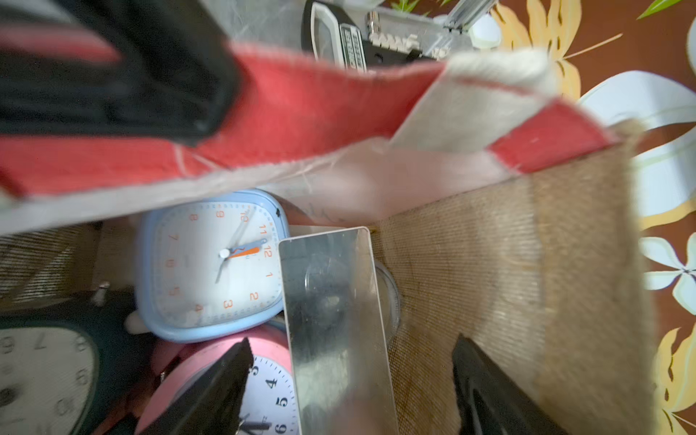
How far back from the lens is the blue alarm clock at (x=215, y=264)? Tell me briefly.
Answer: Close to 15.8 centimetres.
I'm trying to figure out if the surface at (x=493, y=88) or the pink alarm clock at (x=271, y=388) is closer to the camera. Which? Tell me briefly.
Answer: Should be the surface at (x=493, y=88).
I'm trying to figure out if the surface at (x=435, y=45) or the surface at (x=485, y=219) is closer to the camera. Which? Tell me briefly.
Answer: The surface at (x=485, y=219).
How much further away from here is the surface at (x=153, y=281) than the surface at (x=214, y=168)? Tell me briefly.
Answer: By about 7.3 centimetres.
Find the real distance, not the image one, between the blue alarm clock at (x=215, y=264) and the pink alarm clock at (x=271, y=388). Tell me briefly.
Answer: Around 8.3 centimetres, point to point.
